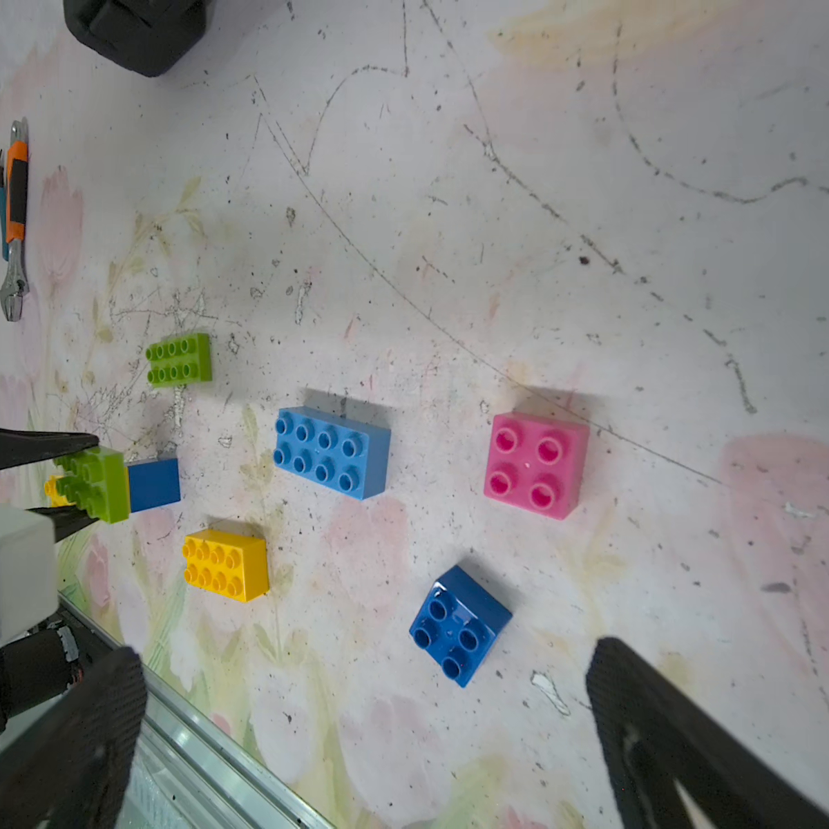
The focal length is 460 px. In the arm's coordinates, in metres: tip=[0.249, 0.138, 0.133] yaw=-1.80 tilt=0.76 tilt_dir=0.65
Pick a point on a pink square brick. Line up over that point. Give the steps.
Pink square brick: at (539, 447)
Spot straight below the gripper: (539, 533)
Offset right in the picture ≈ 0.006 m
Offset up in the picture ≈ 0.036 m
Picture right, in the arm's axes = (cos(yaw), sin(yaw)) = (cos(-1.80), sin(-1.80)) = (-0.227, -0.974)
Picture up, in the arm's axes = (-sin(yaw), cos(yaw)) = (0.974, -0.227)
Move = offset right × picture right + offset up × picture up = 0.006 × (-0.227, -0.974) + 0.036 × (0.974, -0.227) = (0.034, -0.014) m
Target = tip + move = (0.249, 0.138) + (0.034, -0.014) = (0.283, 0.124) m
Length of the move = √(0.034² + (-0.014)²) = 0.037 m
Lined up before the move (within 0.02 m)? 0.037 ≥ 0.02, so no
